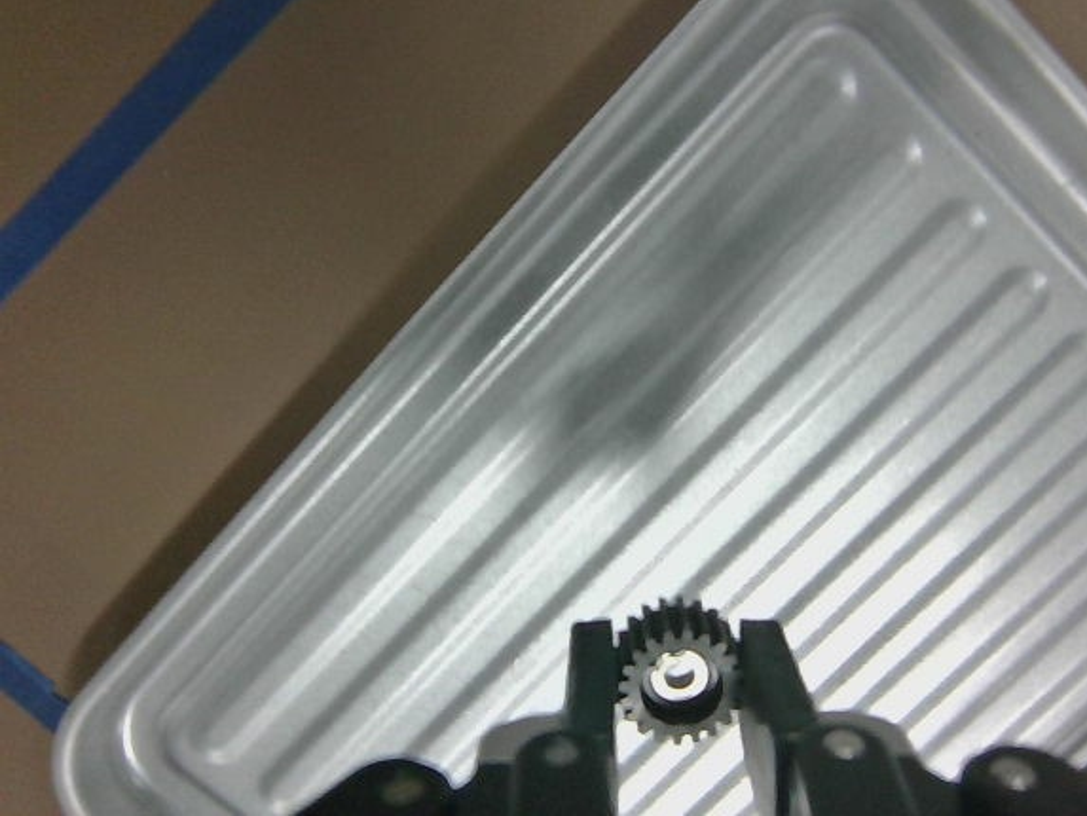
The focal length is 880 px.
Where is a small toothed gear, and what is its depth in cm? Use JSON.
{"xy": [676, 649], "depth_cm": 14.5}
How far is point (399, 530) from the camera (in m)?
0.19
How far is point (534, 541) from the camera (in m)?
0.19
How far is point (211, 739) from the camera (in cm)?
19.9
